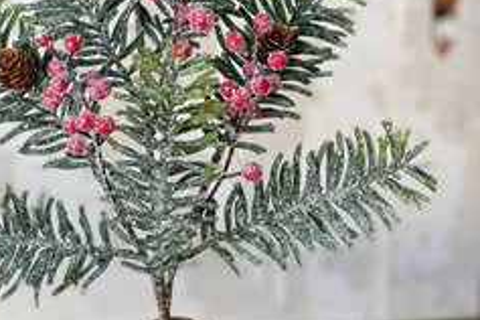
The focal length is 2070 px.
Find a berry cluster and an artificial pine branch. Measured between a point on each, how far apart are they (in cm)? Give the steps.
Berry cluster: at (252, 82), depth ≈ 92.8 cm
Artificial pine branch: at (150, 51), depth ≈ 90.8 cm
Offset across the image ≈ 4.7 cm
Depth offset = 92.8 − 90.8 = 2.0 cm
Total distance = √(offset across the image² + depth offset²) = √(4.7² + 2.0²) = 5.1 cm
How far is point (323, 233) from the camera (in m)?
0.943
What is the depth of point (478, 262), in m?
1.606
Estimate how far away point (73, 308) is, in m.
1.577
